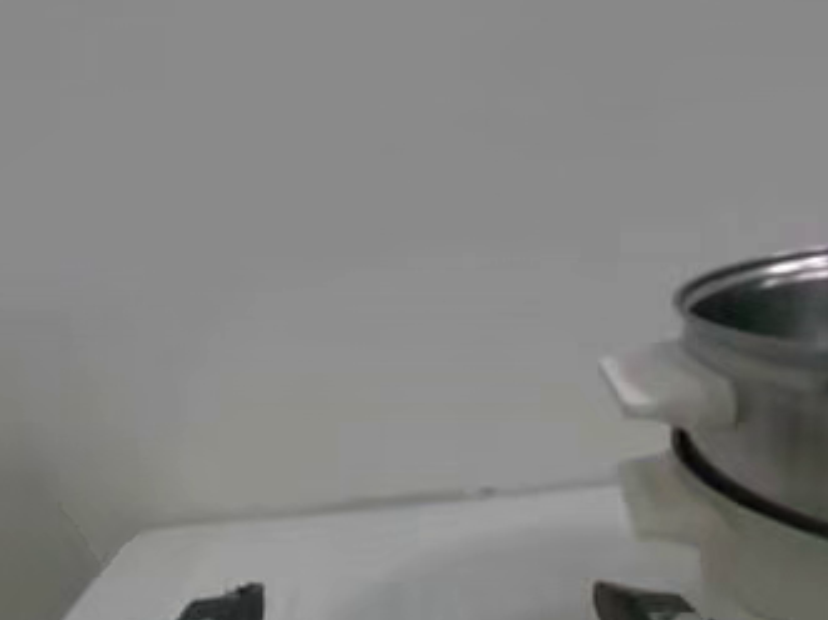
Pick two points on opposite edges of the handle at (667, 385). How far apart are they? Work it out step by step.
Real size: about 5.1 cm
Opposite edges: (609, 385), (729, 385)
Size in the image = 729 - 609 = 120 px
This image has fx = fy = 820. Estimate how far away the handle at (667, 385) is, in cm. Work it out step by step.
Distance from the camera = focal length * real size / size in the image = 820 * 5.1 / 120 = 34.9 cm
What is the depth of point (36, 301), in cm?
72.5
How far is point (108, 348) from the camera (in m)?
0.734
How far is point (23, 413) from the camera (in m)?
0.755
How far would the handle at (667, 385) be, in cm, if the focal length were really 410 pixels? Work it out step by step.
Distance from the camera = focal length * real size / size in the image = 410 * 5.1 / 120 = 17.4 cm
